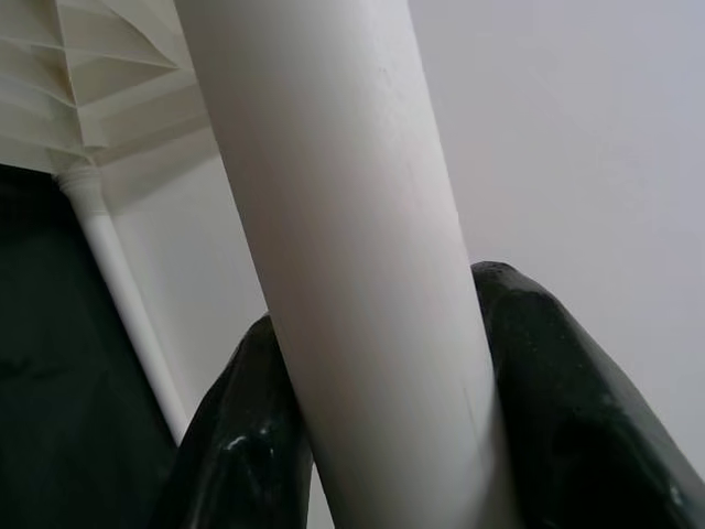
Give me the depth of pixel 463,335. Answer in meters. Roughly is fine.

Close to 0.06 m.

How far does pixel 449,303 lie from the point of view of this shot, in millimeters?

Its depth is about 61 mm.

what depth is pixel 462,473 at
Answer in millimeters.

Looks like 61 mm.

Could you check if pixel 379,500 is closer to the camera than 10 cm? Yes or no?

yes

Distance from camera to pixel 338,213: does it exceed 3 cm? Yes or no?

yes

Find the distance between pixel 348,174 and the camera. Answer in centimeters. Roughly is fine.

6 cm or so.

